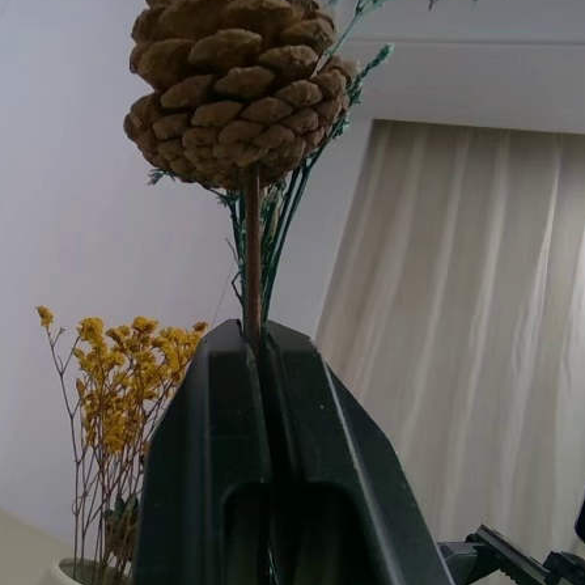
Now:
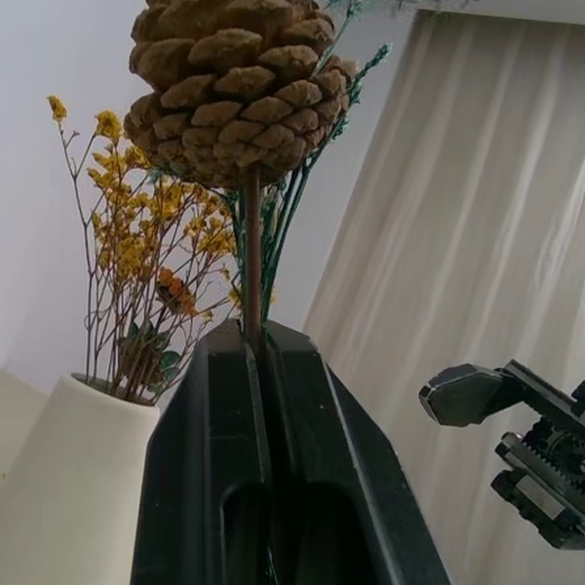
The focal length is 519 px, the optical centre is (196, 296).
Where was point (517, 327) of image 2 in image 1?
[502, 413]
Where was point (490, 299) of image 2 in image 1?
[472, 385]
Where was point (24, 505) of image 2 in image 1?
out of view
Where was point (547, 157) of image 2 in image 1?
[508, 246]
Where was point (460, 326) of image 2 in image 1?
[446, 414]
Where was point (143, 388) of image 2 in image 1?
[124, 564]
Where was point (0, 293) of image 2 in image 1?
out of view
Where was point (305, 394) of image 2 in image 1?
on the gripper
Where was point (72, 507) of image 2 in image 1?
out of view
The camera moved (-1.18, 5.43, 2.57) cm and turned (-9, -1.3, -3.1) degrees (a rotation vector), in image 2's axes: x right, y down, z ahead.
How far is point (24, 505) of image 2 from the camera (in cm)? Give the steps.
In image 1: out of view, so can't triangulate
Depth by eye: about 25.7 cm
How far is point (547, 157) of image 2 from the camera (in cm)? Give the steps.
In image 1: (508, 246)
Lens distortion: too large to triangulate
Depth by eye: about 131.1 cm
